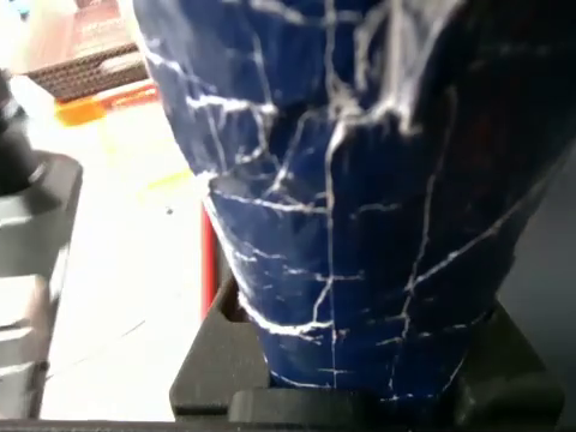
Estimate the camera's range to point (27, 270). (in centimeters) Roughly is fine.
40 centimeters
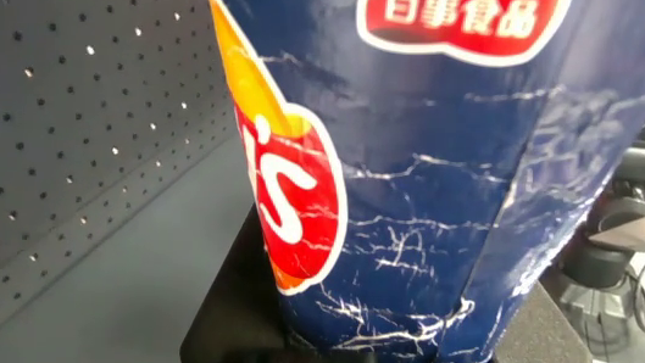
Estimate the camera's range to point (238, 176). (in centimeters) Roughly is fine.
51 centimeters
